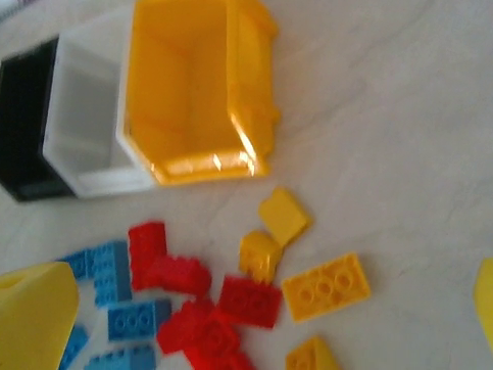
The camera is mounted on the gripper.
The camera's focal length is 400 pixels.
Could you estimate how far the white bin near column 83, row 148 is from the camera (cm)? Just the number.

44.0

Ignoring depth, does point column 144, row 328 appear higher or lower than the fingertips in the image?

Lower.

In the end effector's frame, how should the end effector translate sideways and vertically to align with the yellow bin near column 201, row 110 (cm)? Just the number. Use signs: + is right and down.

(-7.1, 9.2)

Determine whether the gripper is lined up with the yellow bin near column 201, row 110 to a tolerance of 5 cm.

No.

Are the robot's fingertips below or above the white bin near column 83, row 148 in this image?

Below.

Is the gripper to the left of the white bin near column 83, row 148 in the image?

No.

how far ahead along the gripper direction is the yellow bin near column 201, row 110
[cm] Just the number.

31.2

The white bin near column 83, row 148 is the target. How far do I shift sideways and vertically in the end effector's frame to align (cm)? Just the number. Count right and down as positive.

(-20.7, 14.0)

